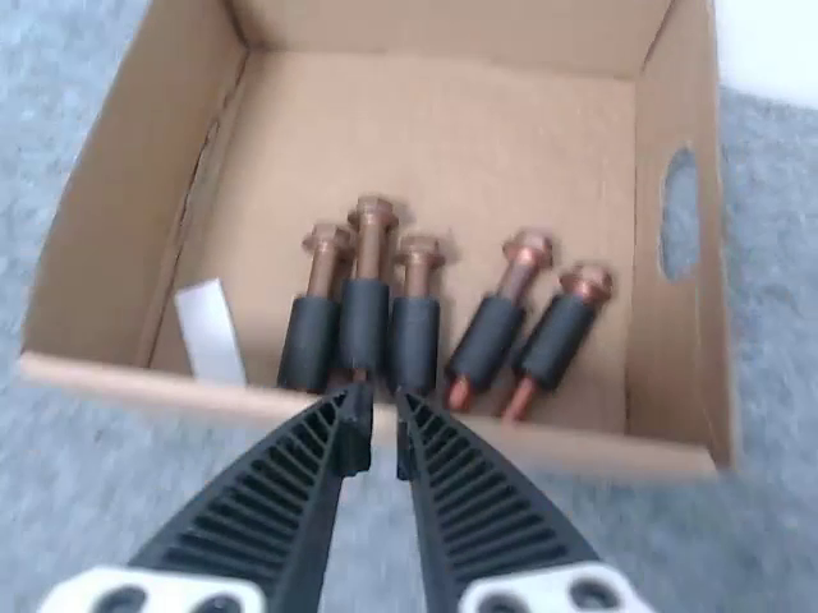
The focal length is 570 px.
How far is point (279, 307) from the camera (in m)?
0.230
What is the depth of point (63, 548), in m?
0.201
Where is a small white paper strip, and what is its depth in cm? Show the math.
Position in the image: (211, 333)
Edge pixels: (185, 344), (234, 330)
Size in the image = √((234 - 185)² + (344 - 330)²) = 51 px
True size ≈ 1.9 cm
Distance from the camera = focal length · true size / size in the image = 570 · 1.9 / 51 = 21.2 cm
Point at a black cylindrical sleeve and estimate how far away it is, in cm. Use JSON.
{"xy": [363, 325], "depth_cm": 21.0}
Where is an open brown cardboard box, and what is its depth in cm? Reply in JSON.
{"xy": [129, 216], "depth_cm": 20.2}
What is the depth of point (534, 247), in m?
0.229
